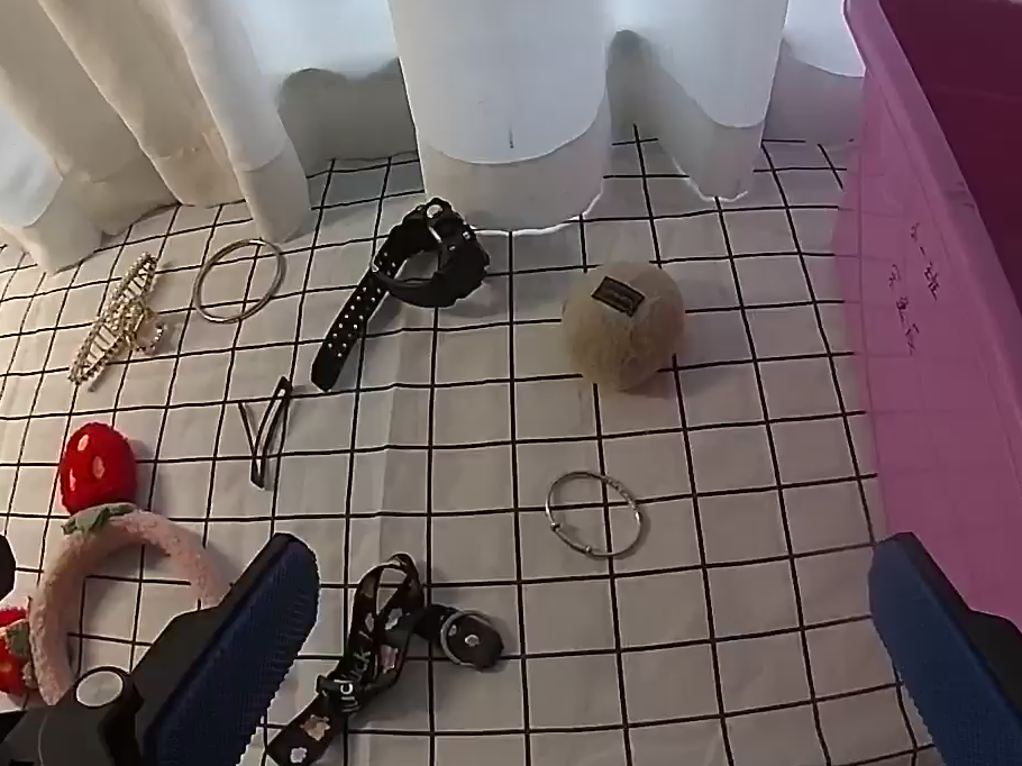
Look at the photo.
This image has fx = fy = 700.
Input: To pass between the black grid and the black watch without going around either, which side of the black watch should the fingers skim past, right or left?
Output: right
Input: If the camera pans steadily, which direction, left or right, makes the black grid drop out of view soonest?
Output: left
Input: With the camera turned upside down around its lens axis, which side of the beige fuzzy ball would the black watch be on, left or right?
Output: right
Input: Which of the black grid or the black watch survives longer if the picture is cropped upward from its bottom?
Output: the black watch
